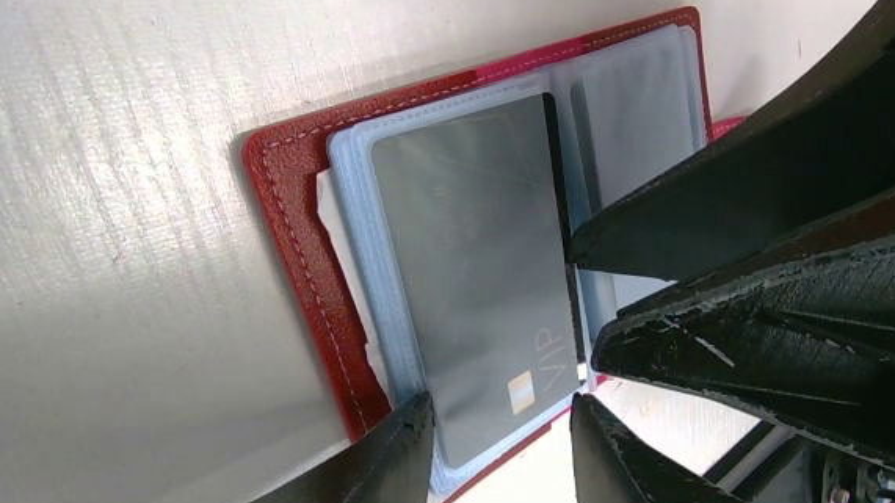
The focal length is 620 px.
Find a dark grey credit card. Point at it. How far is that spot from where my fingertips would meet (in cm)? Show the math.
Where the fingertips would meet: at (498, 406), depth ~ 14.9 cm
Dark grey credit card: at (472, 193), depth ~ 14.6 cm
Ahead = object depth - fingertip depth = 14.6 - 14.9 = -0.3 cm
Right of the fingertips ~ -0.6 cm
Down from the fingertips ~ -5.1 cm
Straight-line distance = sqrt(ahead**2 + right**2 + down**2) = sqrt((-0.3)**2 + (-0.6)**2 + (-5.1)**2) = 5.1 cm
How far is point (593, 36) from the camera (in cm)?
17.1
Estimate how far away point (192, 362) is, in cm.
11.6
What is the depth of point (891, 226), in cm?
10.8
